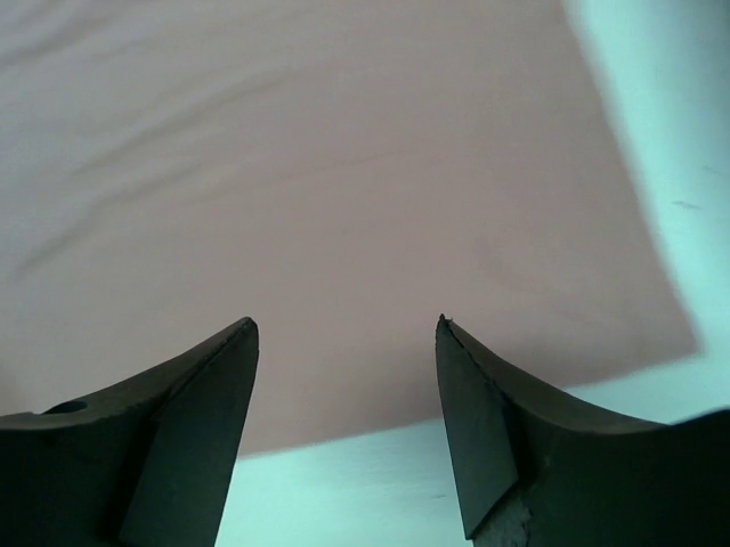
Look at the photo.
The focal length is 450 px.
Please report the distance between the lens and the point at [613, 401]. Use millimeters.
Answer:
About 239 mm.
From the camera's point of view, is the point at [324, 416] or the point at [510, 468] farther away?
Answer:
The point at [324, 416].
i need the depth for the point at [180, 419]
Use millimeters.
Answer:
About 87 mm.
